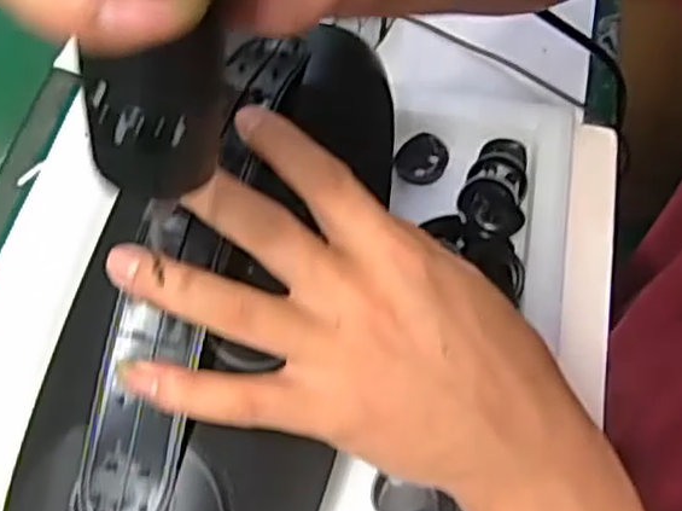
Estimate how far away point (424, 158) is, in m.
0.499
